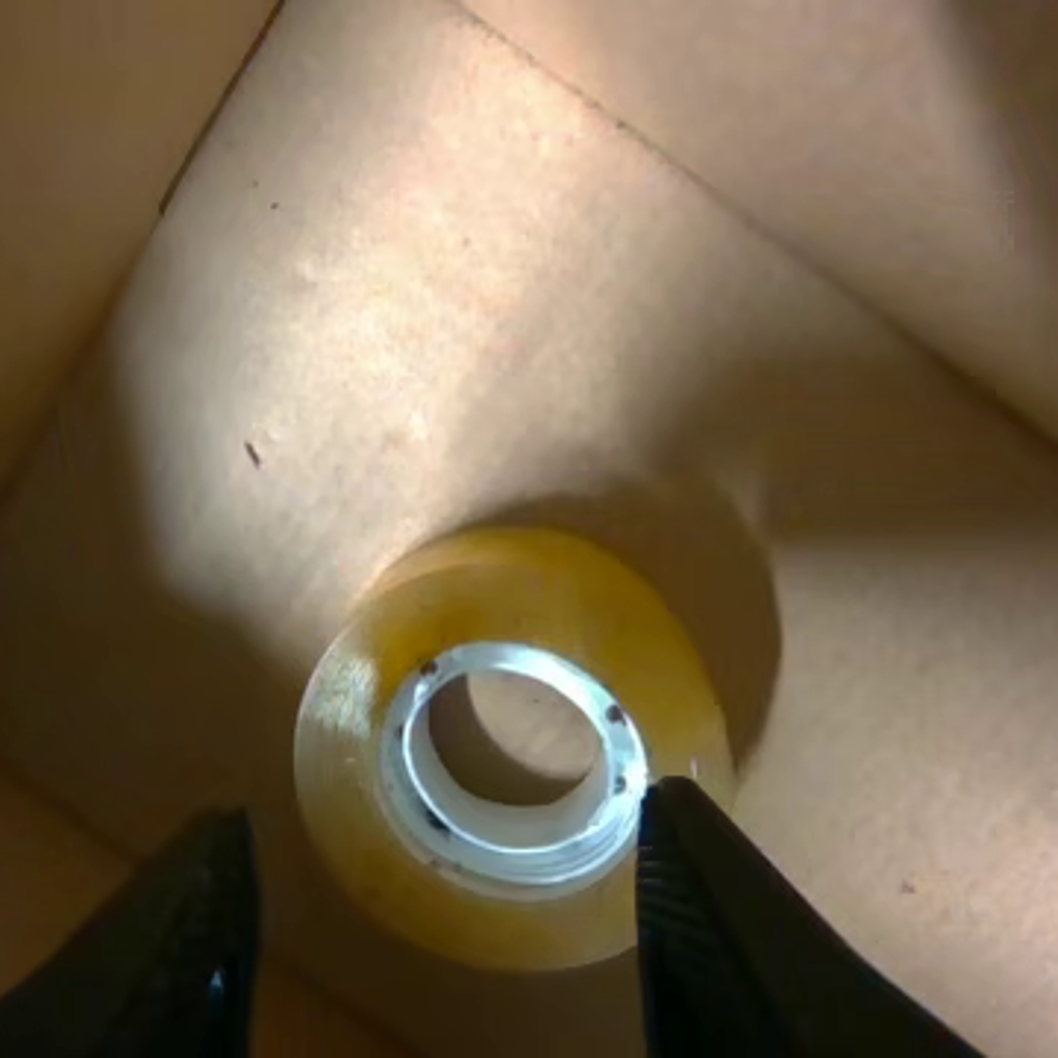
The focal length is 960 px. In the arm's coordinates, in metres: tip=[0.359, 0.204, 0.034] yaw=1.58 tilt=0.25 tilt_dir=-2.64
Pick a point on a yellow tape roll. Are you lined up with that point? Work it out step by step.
Yellow tape roll: pixel (495, 880)
Spot straight below the gripper: (458, 716)
Offset right in the picture ≈ 0.007 m
Offset up in the picture ≈ -0.016 m
Picture right, in the arm's axes = (cos(yaw), sin(yaw)) = (cos(1.58), sin(1.58)) = (-0.009, 1.000)
Picture up, in the arm's axes = (-sin(yaw), cos(yaw)) = (-1.000, -0.009)
Move = offset right * picture right + offset up * picture up = 0.007 * (-0.009, 1.000) + (-0.016) * (-1.000, -0.009) = (0.016, 0.007) m
Target = tip + move = (0.359, 0.204) + (0.016, 0.007) = (0.375, 0.211) m
Length of the move = sqrt(0.016^2 + 0.007^2) = 0.017 m
Lined up (within 0.02 m)? 0.017 < 0.02, so yes
